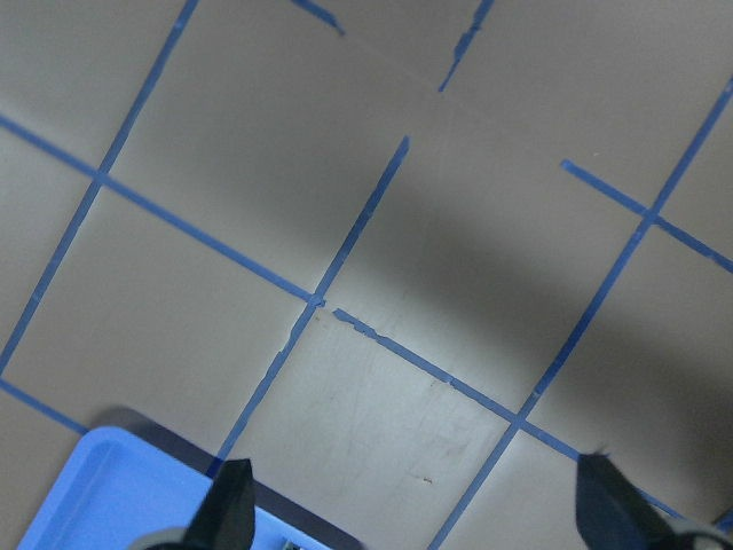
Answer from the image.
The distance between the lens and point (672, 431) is 0.538 m.
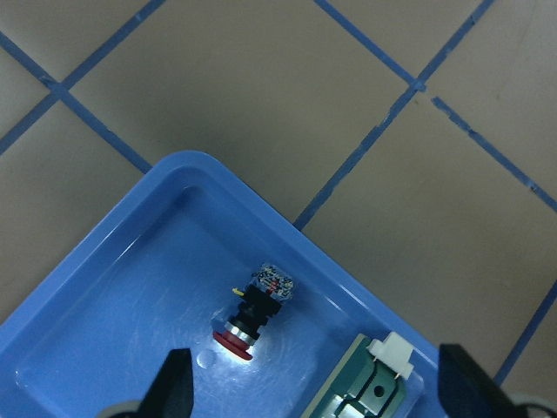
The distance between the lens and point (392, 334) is 0.327 m.
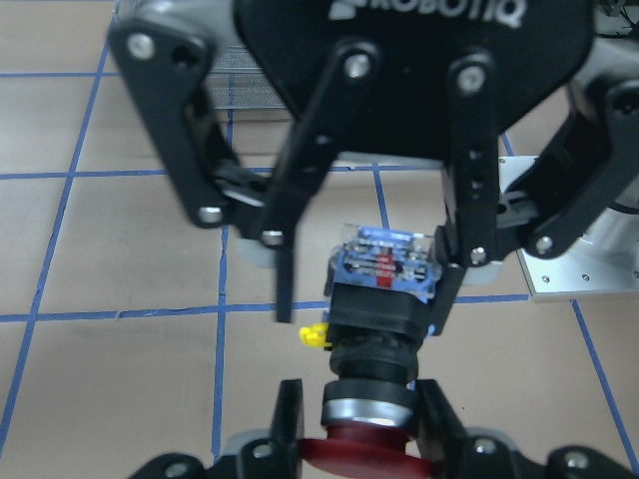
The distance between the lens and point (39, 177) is 0.709 m.
